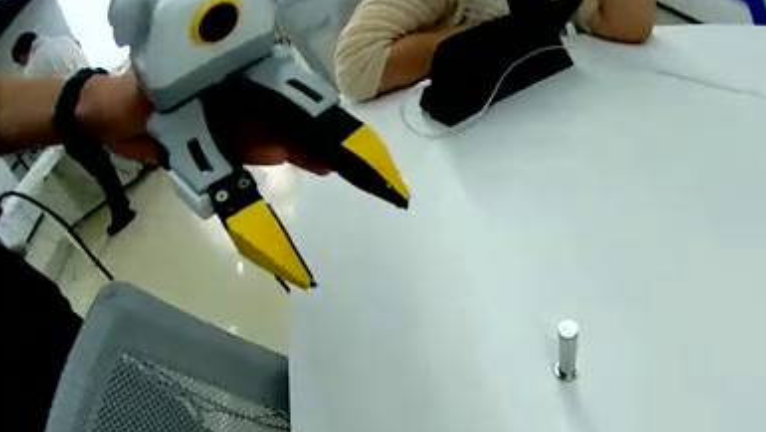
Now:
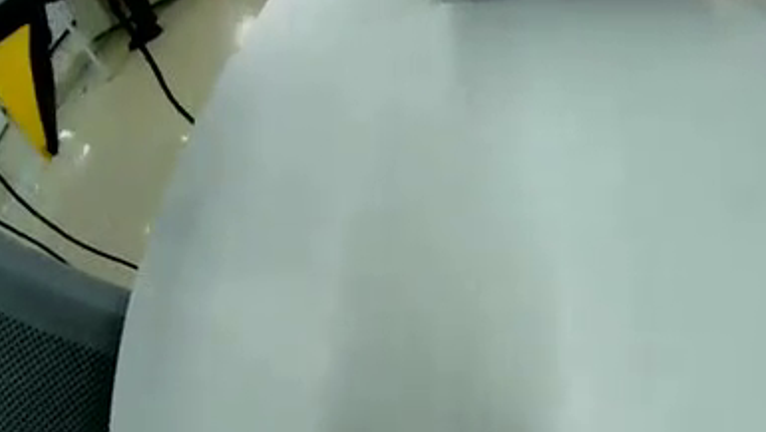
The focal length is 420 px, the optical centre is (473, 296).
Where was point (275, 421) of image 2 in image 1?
[434, 377]
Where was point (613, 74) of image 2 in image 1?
[553, 153]
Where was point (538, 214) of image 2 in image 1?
[539, 236]
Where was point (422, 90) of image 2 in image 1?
[449, 194]
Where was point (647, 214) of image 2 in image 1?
[596, 218]
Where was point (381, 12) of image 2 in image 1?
[397, 154]
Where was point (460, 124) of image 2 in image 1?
[480, 206]
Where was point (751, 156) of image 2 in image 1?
[646, 168]
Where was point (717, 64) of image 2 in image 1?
[612, 123]
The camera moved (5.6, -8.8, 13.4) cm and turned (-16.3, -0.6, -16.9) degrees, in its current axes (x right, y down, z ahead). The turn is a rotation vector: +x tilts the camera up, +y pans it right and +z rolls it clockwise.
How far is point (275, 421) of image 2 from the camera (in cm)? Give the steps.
Match in image 1: (434, 377)
Lens distortion: too large to triangulate
Depth ≈ 15.8 cm
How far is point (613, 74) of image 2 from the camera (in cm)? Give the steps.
Match in image 1: (553, 153)
Lens distortion: too large to triangulate
Depth ≈ 22.1 cm
